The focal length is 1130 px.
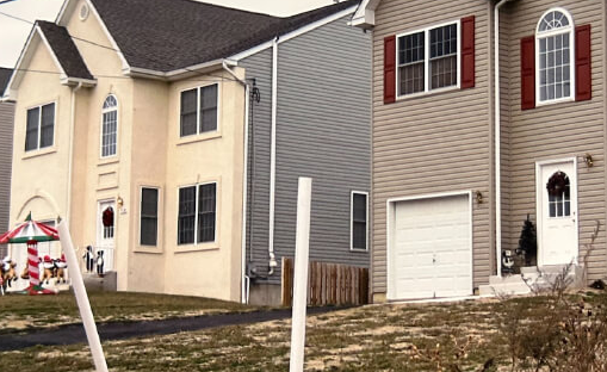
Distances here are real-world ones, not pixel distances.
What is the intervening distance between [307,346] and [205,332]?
3.62m

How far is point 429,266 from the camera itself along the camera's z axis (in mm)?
23471

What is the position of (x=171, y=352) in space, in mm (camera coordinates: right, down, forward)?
(-1853, 2337, 15921)

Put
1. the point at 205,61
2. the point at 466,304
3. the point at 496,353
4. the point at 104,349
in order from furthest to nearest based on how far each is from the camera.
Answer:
the point at 205,61 → the point at 466,304 → the point at 104,349 → the point at 496,353

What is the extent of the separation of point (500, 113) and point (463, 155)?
3.76ft

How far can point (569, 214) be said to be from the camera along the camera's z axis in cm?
2142

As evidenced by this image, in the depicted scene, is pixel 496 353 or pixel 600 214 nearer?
pixel 496 353

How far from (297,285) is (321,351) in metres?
3.96

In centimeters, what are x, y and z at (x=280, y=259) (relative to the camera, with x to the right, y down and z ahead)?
(-61, 199, 3062)

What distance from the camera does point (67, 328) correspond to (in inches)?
825

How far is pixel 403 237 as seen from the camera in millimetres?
24130

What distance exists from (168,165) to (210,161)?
1787 millimetres

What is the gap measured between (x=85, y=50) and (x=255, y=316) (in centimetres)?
1482

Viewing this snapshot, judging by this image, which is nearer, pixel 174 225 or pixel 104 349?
pixel 104 349

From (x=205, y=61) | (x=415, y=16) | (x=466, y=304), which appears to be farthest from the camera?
(x=205, y=61)

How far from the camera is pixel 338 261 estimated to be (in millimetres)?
31666

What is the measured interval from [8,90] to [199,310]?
15.4 m

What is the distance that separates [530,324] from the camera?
10.5 metres

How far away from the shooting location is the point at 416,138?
23.9 meters

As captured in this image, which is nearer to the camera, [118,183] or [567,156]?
[567,156]

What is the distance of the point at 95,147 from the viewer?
33.2 meters

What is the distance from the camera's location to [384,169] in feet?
80.4

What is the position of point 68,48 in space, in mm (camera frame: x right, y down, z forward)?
(-6986, -4099, 34511)
